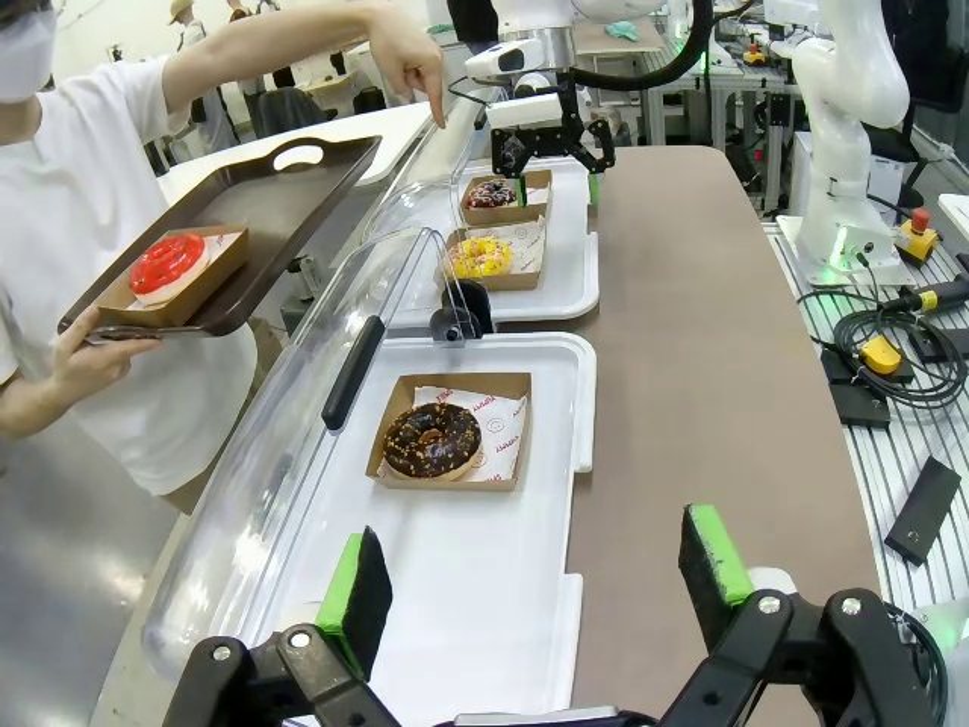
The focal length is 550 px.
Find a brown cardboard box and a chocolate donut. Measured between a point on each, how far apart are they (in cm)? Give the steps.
Brown cardboard box: pixel (500, 385), depth: about 55.7 cm
Chocolate donut: pixel (432, 443), depth: about 50.6 cm
Offset across the image: about 8.3 cm
Depth offset = 55.7 - 50.6 = 5.1 cm
Total distance = sqrt(offset across the image^2 + depth offset^2) = sqrt(8.3^2 + 5.1^2) = 9.7 cm
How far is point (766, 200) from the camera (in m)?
2.418
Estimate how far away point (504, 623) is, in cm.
39.3
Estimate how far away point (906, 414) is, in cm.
60.1
